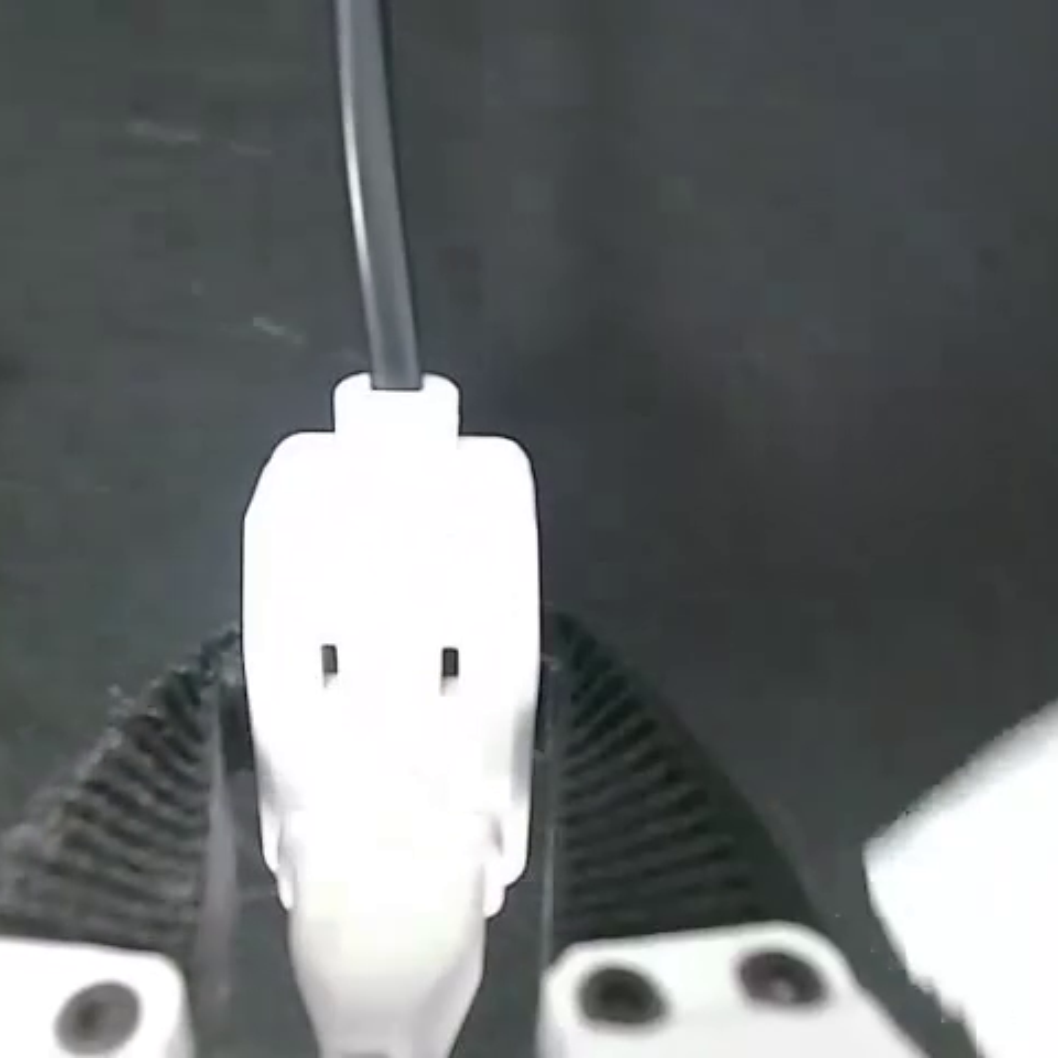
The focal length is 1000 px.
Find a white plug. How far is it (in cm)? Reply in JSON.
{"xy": [391, 574], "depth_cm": 11.0}
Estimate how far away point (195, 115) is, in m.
0.12
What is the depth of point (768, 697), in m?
0.15
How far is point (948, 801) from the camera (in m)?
0.16
